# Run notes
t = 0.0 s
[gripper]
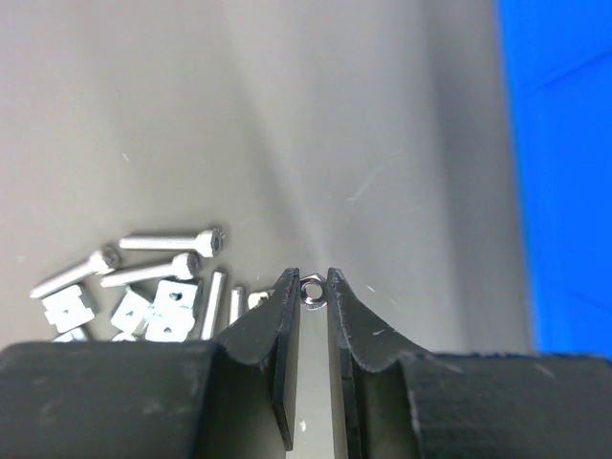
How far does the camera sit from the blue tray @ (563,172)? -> around 5.2 inches
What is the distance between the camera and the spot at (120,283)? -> around 7.2 inches
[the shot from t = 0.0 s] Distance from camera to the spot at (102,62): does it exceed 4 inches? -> yes
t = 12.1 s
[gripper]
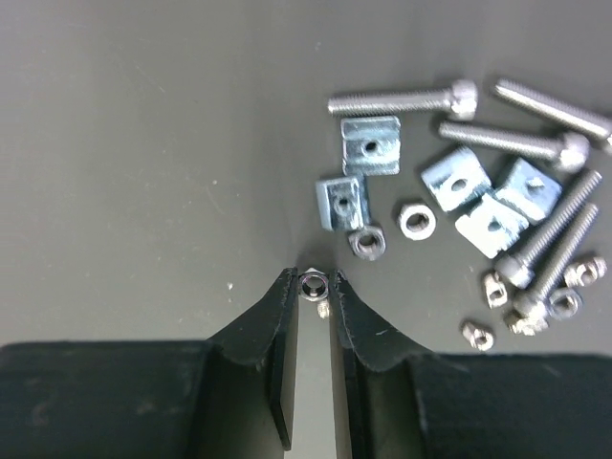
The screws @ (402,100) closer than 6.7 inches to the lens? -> yes
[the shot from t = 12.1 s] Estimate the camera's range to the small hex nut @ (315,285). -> around 6.2 inches
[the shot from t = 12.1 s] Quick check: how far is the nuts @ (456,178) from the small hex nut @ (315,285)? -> around 2.7 inches
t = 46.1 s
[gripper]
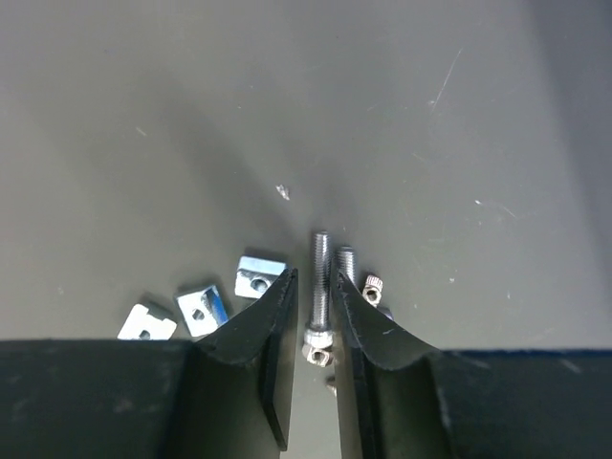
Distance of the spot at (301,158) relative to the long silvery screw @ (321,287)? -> around 2.1 inches
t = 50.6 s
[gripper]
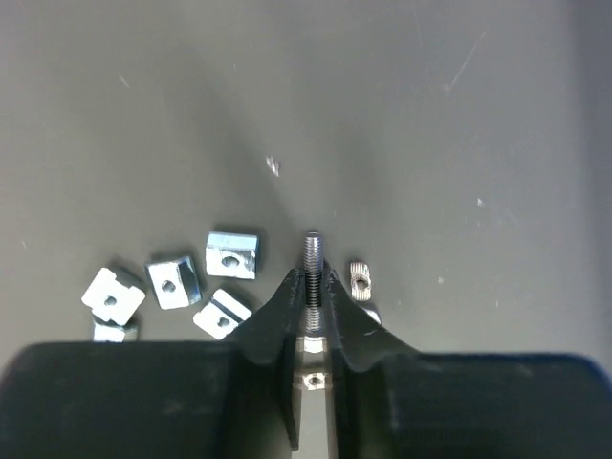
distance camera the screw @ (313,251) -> around 5.6 inches
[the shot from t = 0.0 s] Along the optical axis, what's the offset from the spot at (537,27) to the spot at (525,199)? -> around 1.2 inches
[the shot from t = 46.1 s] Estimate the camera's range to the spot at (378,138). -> around 5.6 inches
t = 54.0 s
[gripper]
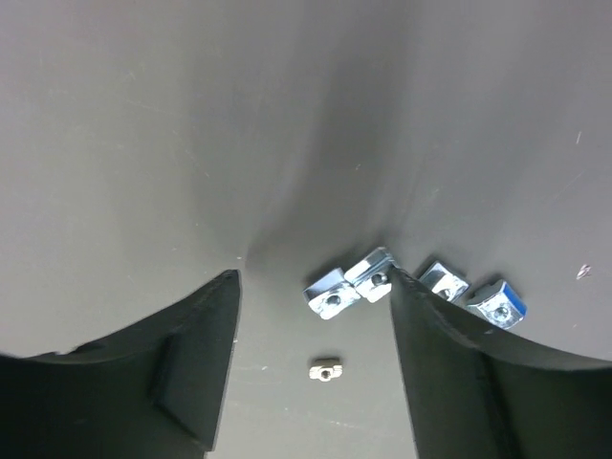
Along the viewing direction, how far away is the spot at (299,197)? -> around 5.7 inches
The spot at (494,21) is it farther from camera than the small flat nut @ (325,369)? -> no
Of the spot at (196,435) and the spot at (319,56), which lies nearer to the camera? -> the spot at (196,435)
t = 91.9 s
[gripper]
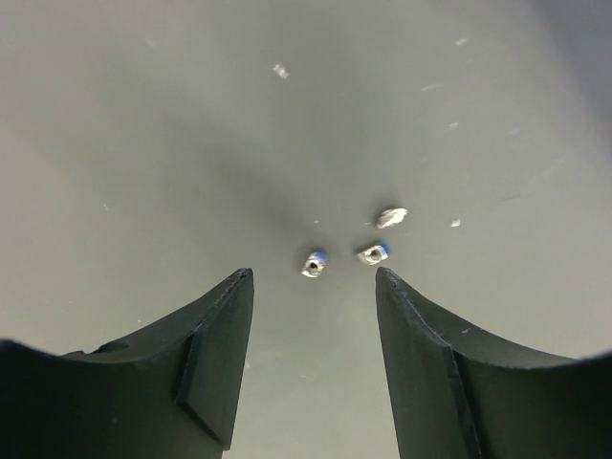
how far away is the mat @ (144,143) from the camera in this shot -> around 6.8 inches
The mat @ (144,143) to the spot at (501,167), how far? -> around 6.5 inches
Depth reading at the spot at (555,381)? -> around 1.7 inches
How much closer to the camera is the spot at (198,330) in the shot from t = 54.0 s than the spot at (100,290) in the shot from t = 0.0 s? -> 3.6 inches
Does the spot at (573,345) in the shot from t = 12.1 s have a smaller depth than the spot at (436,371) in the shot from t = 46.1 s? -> no
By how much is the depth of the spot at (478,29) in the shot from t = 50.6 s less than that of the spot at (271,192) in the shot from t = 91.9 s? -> 2.3 inches
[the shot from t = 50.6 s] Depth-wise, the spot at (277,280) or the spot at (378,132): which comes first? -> the spot at (378,132)
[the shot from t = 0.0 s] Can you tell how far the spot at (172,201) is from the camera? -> around 7.2 inches
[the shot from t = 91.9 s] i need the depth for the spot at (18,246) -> around 7.4 inches
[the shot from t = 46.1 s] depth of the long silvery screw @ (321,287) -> around 6.2 inches
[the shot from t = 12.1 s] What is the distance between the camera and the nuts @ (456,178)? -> around 5.2 inches
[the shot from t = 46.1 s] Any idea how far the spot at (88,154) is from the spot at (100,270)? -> around 1.9 inches
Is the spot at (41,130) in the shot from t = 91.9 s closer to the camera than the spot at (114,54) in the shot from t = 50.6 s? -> no
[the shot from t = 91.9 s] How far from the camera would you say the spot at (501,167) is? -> around 6.7 inches
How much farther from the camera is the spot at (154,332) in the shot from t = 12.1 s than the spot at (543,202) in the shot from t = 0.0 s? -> 0.9 inches
